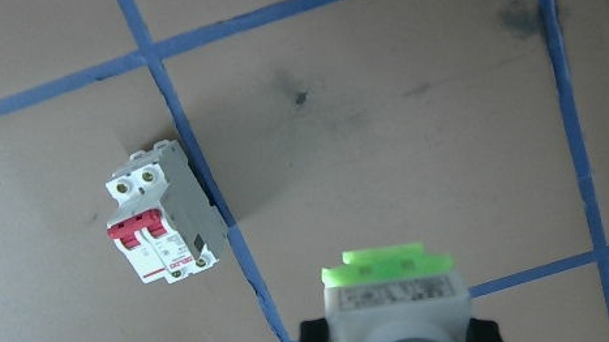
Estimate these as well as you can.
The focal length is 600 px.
Hey, can you tell me if the breaker is wider than 10 cm? Write 1 for yes and 0 for no.

0

If the camera stays put, does the breaker need to go right or left to end up horizontally centred?

right

